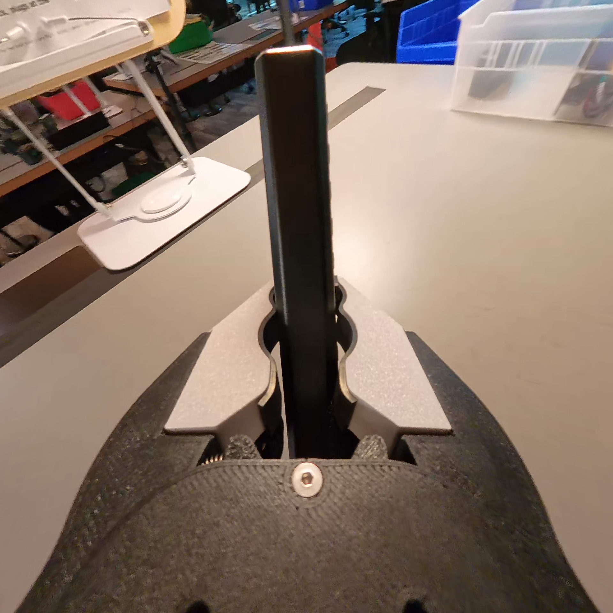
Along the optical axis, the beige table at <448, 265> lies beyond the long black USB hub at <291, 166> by 0.155 m.
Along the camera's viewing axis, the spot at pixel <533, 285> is 0.211 m out.
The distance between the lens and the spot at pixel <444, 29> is 0.657 m.
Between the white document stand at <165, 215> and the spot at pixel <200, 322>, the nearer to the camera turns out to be the spot at pixel <200, 322>.
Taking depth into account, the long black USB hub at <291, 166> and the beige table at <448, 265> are 0.205 m apart.
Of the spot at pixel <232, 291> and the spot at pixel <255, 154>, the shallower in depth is the spot at pixel <232, 291>.
